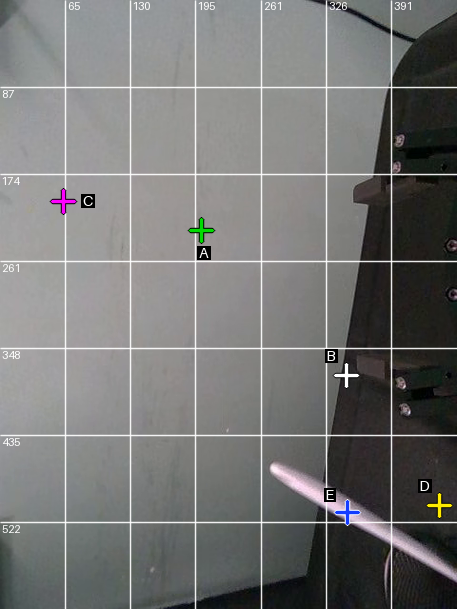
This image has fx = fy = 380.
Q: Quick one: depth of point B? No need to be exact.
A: 446 millimeters
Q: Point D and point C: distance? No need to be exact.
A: 646 millimeters
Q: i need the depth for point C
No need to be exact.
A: 616 millimeters
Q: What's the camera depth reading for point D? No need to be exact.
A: 329 millimeters
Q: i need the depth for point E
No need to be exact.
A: 205 millimeters
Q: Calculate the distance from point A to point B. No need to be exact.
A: 381 millimeters
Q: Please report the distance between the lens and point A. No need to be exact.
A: 691 millimeters
